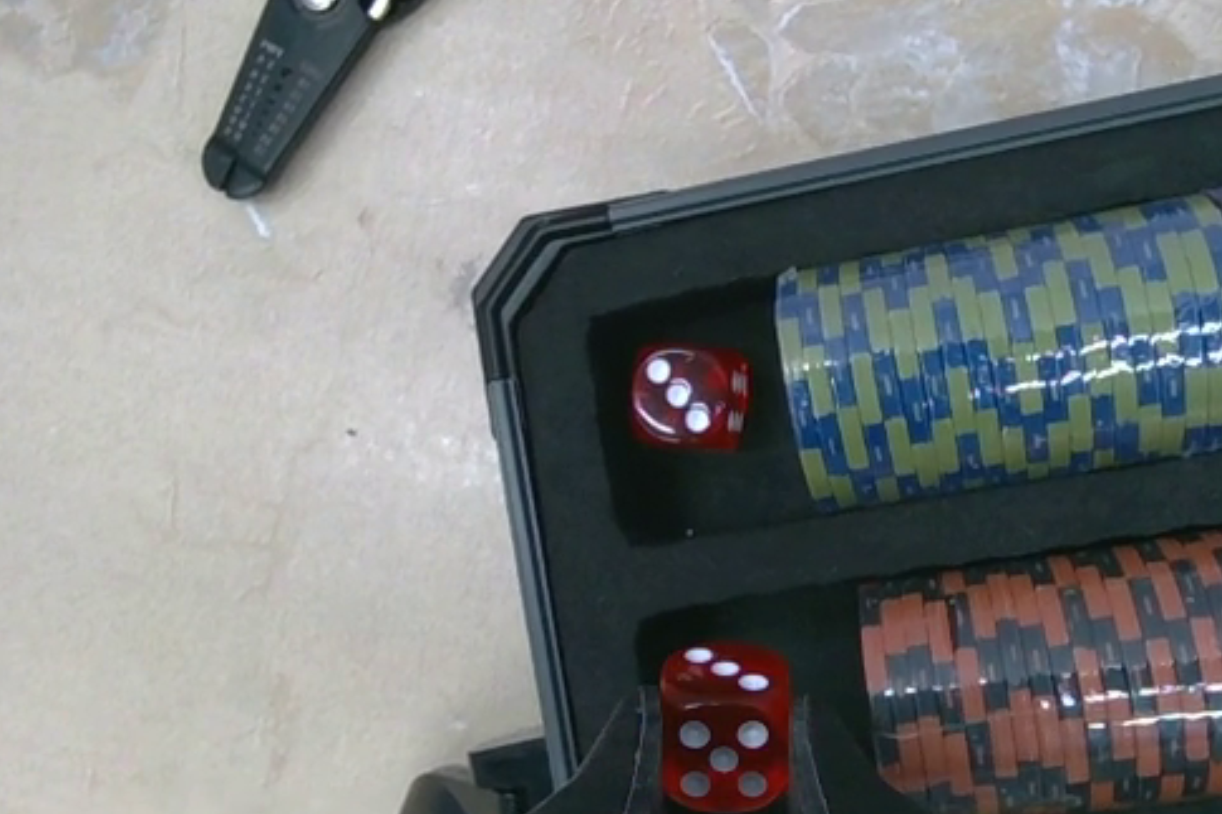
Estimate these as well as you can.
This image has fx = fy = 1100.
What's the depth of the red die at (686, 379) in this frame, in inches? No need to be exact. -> about 7 in
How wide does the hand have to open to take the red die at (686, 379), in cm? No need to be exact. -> about 2 cm
